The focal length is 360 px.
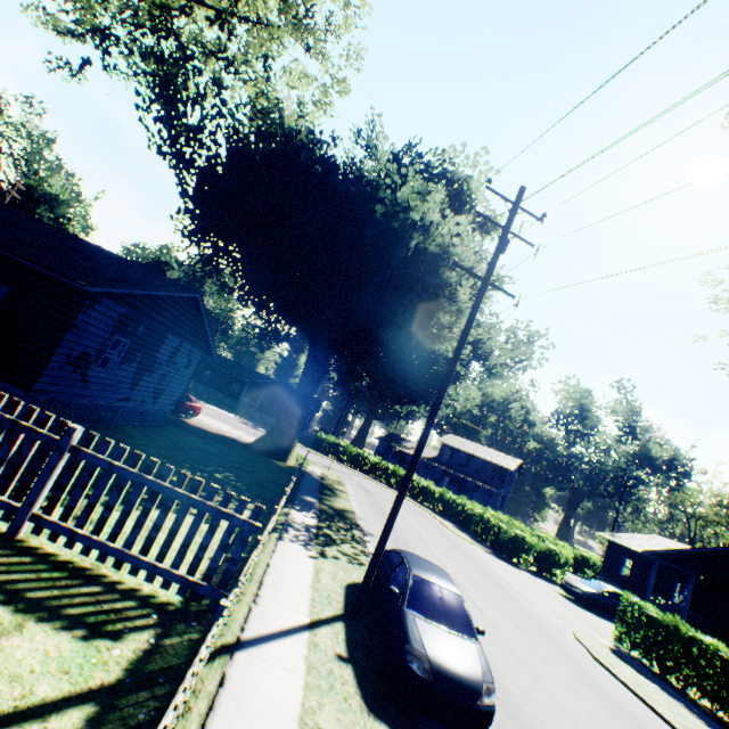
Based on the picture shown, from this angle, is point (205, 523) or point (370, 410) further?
point (370, 410)

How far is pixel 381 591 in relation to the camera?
8234 mm

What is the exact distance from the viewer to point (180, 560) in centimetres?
630

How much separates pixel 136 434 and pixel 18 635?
41.3 ft

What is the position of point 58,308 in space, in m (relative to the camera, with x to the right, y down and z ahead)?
(-9.17, -1.69, 10.93)

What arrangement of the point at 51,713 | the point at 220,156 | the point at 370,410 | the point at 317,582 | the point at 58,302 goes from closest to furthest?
1. the point at 51,713
2. the point at 317,582
3. the point at 58,302
4. the point at 220,156
5. the point at 370,410

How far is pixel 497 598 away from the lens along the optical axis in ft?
49.4

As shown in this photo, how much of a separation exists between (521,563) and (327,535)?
2018 cm

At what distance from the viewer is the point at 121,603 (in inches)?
221

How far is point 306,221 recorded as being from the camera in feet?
60.3

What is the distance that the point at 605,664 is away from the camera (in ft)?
41.1

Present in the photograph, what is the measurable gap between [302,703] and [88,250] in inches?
656

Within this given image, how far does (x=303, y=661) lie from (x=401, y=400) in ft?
77.4

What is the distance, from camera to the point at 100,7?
14.0 metres

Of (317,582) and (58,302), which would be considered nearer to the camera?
(317,582)

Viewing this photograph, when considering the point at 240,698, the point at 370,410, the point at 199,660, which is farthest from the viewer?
the point at 370,410

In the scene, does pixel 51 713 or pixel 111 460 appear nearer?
pixel 51 713

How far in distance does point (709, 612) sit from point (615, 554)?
8606 mm

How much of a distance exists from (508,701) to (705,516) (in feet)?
318

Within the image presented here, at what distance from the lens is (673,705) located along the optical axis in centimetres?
1151

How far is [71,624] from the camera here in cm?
484

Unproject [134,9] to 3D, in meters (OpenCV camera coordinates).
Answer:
(-8.67, -13.41, 13.77)

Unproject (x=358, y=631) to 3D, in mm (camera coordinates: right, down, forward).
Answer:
(-131, 5573, 7605)
